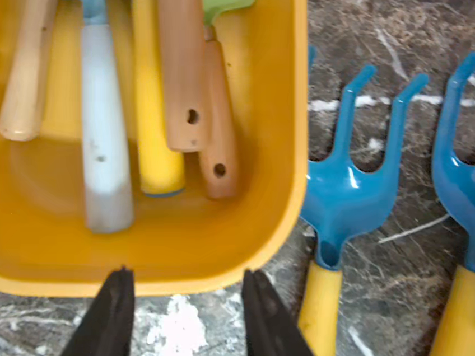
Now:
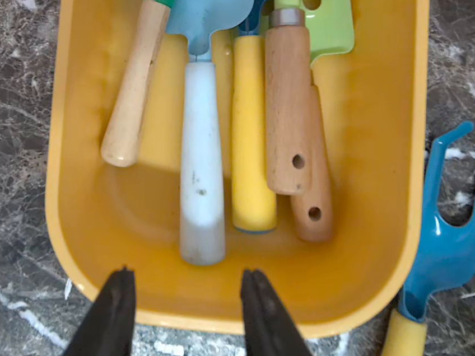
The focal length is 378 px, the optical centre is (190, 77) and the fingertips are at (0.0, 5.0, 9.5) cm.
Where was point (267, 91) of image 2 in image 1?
[161, 48]
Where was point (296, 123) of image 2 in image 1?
[189, 78]
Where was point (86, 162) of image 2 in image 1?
out of view
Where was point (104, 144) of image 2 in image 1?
out of view
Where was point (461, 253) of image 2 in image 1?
[375, 198]
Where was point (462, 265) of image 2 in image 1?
[376, 210]
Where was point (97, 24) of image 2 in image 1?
out of view
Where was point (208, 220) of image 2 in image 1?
[110, 187]
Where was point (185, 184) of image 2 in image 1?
[85, 153]
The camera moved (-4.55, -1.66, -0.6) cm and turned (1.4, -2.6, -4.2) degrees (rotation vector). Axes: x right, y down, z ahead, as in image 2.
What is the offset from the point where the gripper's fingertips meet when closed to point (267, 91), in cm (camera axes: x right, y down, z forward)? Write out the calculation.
In image 1: (161, 48)
Lens distortion: small
Corrected for the turn = (161, 48) rotated by (-1.4, 2.6, 4.2) degrees = (180, 56)
Shift in x = 180 − 267 = -87 px
Pixels from centre = 180 − 190 = -10 px
Depth = (focal length × move right − pixels from centre × move ahead) / shift = (378 × (-4.55) − (-10) × (-0.6)) / (-87) = (-1719.9 − 6) / (-87) = -1725.9 / (-87) = 19.8 cm
Right of the camera = (x − centre x) × depth / focal length = (267 − 190) × 19.8 / 378 = 4.0 cm
Down from the camera = (y − centre y) × depth / focal length = (91 − 77) × 19.8 / 378 = 0.7 cm
From the fingertips = (right, down, depth) − fingertips = (4.0, 0.7, 19.8) − (0.0, 5.0, 9.5) = (4.0, -4.3, 10.3) cm
Between the fingers? no
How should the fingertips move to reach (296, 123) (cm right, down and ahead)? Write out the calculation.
In image 1: (189, 78)
Lens distortion: small
Corrected for the turn = (189, 78) rotated by (-1.4, 2.6, 4.2) degrees = (206, 88)
Shift in x = 206 − 296 = -90 px
Pixels from centre = 206 − 190 = 16 px
Depth = (focal length × move right − pixels from centre × move ahead) / shift = (378 × (-4.55) − 16 × (-0.6)) / (-90) = (-1719.9 − (-9.6)) / (-90) = -1710.3 / (-90) = 19.0 cm
Right of the camera = (x − centre x) × depth / focal length = (296 − 190) × 19.0 / 378 = 5.3 cm
Down from the camera = (y − centre y) × depth / focal length = (123 − 77) × 19.0 / 378 = 2.3 cm
From the fingertips = (right, down, depth) − fingertips = (5.3, 2.3, 19.0) − (0.0, 5.0, 9.5) = (5.3, -2.7, 9.5) cm
Between the fingers? no
